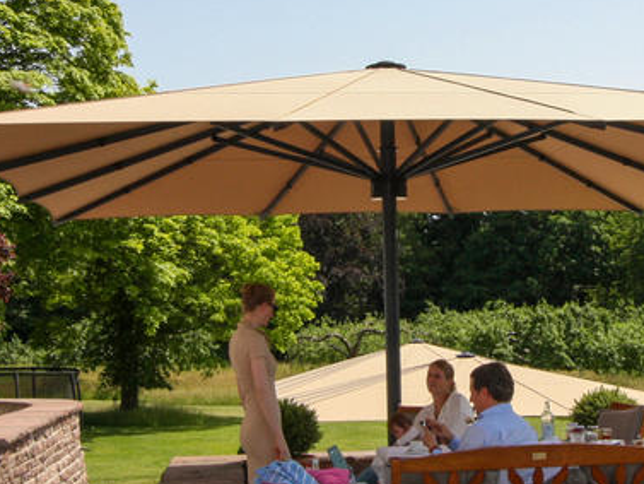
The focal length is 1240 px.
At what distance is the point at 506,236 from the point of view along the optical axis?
54433 mm

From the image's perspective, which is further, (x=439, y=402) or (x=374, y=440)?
(x=374, y=440)

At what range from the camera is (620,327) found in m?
38.8

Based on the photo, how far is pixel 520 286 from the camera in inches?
2127

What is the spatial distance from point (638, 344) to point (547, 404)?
29.8 m

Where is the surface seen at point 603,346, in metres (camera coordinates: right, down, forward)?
(8.48, 3.14, 36.61)

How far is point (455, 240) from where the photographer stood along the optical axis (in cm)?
5646

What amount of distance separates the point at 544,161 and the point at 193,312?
20090 mm

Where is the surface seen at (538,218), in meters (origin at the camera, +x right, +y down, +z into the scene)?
(9.70, -1.07, 54.52)

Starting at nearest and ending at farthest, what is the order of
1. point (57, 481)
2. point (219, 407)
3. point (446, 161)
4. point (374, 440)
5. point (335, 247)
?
point (446, 161) < point (57, 481) < point (374, 440) < point (219, 407) < point (335, 247)

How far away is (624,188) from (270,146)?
2968 millimetres

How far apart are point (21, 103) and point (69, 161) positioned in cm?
1521

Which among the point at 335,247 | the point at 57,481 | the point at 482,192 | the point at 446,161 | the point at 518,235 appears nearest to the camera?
the point at 446,161

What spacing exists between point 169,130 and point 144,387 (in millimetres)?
23787

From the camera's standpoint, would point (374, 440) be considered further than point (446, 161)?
Yes

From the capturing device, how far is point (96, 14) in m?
23.5

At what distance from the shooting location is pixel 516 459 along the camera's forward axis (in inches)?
208

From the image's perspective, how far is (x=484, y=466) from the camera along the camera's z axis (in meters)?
5.33

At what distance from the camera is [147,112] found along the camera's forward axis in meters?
5.67

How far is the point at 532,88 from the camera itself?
6357 mm

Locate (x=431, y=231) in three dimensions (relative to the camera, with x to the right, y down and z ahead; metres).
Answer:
(5.08, -0.48, 56.87)

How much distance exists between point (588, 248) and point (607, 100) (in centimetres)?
5115

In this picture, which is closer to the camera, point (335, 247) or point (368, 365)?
point (368, 365)
